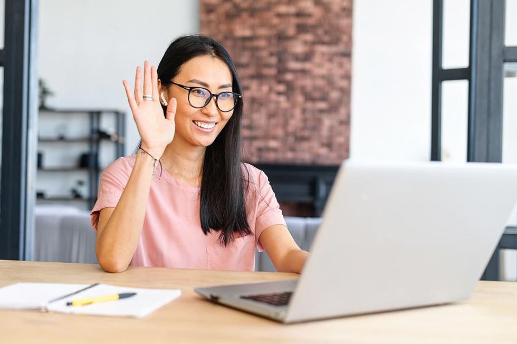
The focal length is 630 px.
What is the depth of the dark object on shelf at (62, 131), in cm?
787.9
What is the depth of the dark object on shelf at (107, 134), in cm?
753.1
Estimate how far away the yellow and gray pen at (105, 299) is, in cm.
105.2
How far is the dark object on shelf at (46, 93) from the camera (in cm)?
767.6
